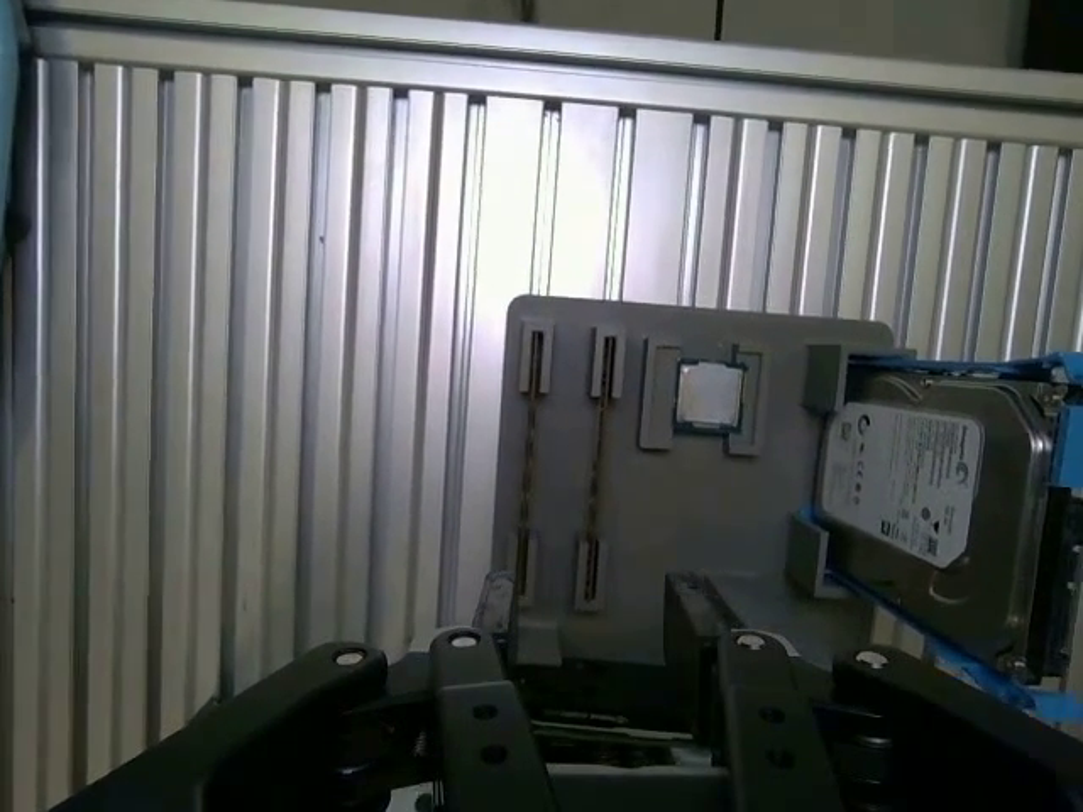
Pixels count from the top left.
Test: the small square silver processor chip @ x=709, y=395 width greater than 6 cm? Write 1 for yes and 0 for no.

0

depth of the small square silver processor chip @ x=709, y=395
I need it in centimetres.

34.0 cm

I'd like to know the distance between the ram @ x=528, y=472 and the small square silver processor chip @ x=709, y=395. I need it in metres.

0.101 m

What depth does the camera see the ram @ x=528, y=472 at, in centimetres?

34.9 cm

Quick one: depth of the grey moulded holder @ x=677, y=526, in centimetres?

35.7 cm

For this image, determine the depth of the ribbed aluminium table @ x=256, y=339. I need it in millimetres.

349 mm

